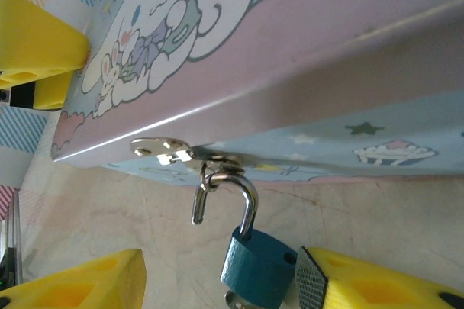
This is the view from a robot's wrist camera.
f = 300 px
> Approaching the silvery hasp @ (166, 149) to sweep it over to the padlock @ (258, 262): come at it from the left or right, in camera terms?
Left
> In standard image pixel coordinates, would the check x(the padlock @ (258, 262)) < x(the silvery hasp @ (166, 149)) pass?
No
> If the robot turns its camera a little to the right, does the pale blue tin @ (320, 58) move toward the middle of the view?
Yes
